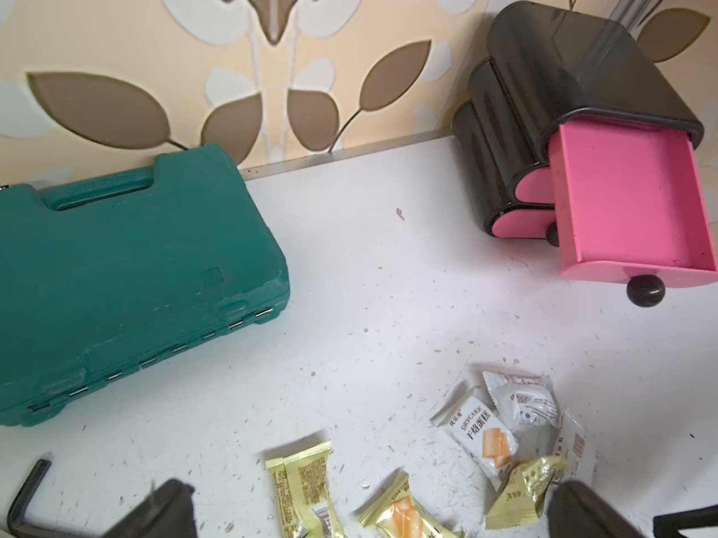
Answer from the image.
Give the depth of the hex key at pixel (27, 490) relative to the camera. (in centimeters)

around 26.3 centimeters

In order to align with the hex key at pixel (27, 490), should the arm translate left or right?

left

